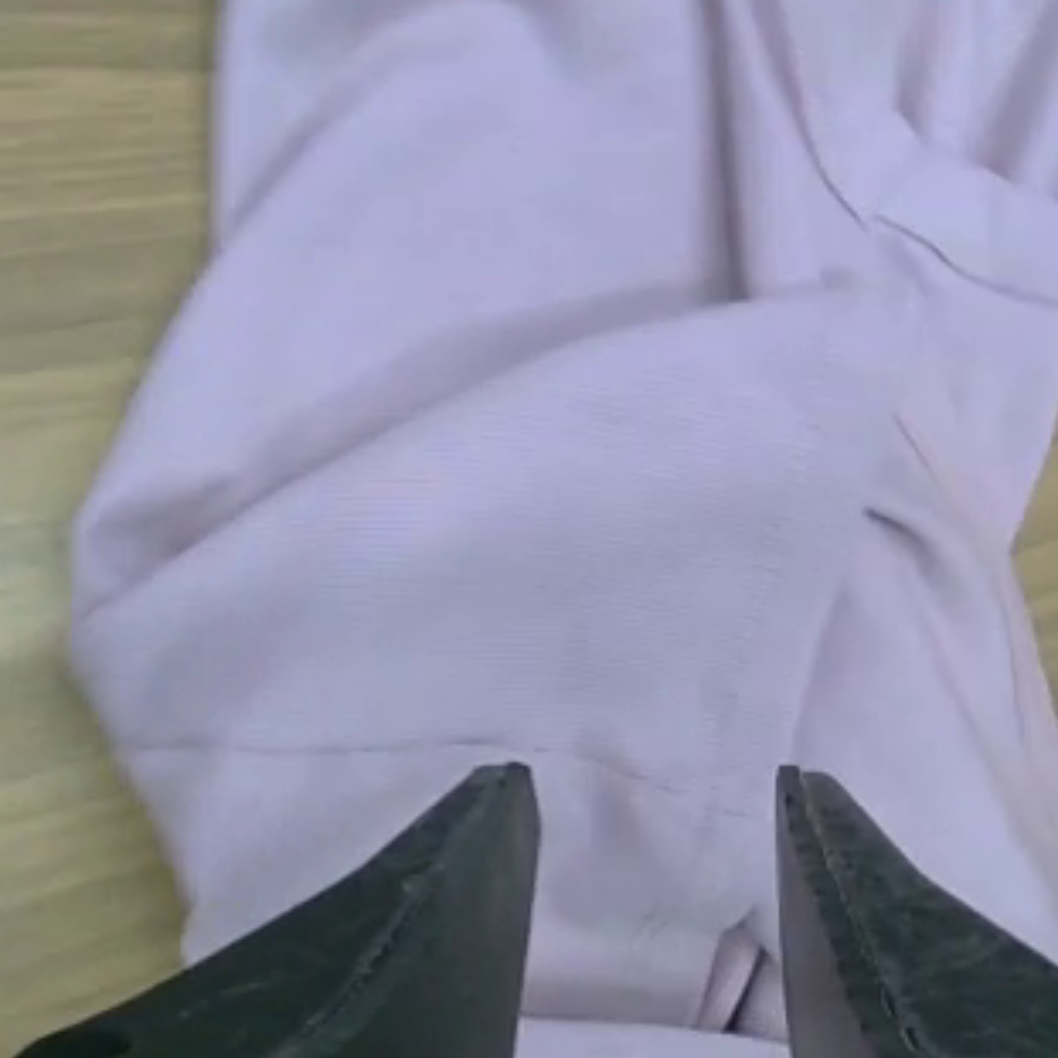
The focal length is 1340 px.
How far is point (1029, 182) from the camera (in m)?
0.331
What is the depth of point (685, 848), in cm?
29.0
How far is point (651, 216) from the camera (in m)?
0.299
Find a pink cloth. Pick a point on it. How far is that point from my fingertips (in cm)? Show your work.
Where the fingertips would meet: at (654, 793), depth ≈ 14.9 cm
Pink cloth: at (586, 433), depth ≈ 26.1 cm
Forward = object depth - fingertip depth = 26.1 - 14.9 = 11.2 cm
Right of the fingertips ≈ -1.8 cm
Down from the fingertips ≈ -5.8 cm
Distance = sqrt(forward^2 + right^2 + down^2) = sqrt(11.2^2 + (-1.8)^2 + (-5.8)^2) = 12.7 cm
